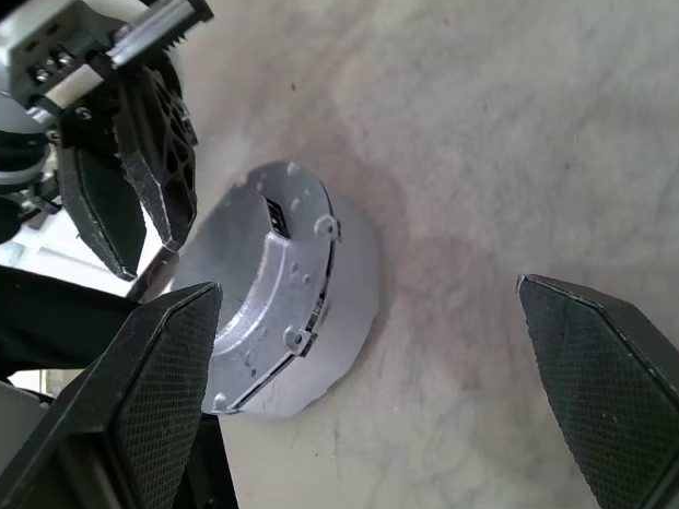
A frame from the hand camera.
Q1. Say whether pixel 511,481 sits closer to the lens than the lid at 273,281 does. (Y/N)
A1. Y

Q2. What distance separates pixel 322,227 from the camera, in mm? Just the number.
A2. 140

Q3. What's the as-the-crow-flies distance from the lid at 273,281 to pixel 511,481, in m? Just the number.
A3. 0.087

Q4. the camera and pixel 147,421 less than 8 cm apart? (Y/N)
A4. Y

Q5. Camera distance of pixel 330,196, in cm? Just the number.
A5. 14.6

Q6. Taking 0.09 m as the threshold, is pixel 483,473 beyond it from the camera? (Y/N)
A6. Y

